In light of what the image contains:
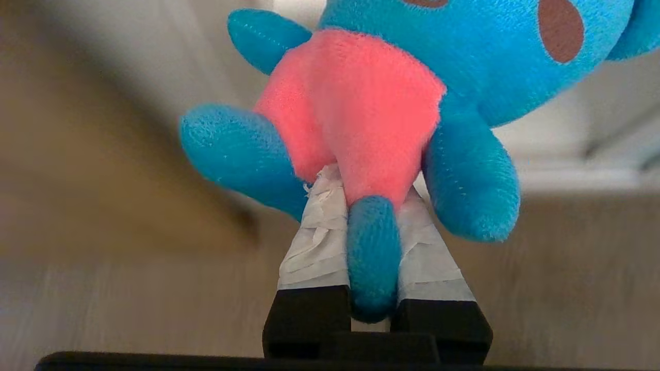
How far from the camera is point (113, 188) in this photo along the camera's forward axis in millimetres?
439

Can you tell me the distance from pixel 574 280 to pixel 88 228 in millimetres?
1058

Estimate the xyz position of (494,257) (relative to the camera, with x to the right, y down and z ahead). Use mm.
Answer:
(411, 169, 842)

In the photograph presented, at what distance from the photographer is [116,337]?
0.799m

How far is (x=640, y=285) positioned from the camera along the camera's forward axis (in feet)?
2.648

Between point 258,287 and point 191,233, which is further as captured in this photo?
point 258,287

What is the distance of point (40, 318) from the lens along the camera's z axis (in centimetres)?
82.3

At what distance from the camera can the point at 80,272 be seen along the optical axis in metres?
0.852

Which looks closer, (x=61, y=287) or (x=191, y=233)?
(x=191, y=233)

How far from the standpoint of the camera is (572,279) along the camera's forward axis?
81.7 centimetres

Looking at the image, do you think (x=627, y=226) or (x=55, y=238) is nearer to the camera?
(x=55, y=238)

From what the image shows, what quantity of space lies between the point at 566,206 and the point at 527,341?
1.215 feet

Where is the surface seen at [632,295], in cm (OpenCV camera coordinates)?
(72.3, 25.3, 79.8)

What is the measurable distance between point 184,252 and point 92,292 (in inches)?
12.48

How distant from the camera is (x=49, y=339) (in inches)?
31.65

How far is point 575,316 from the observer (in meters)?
0.785

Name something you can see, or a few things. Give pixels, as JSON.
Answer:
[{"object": "blue plush", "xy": [360, 102]}]

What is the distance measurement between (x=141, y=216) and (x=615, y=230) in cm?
109.3
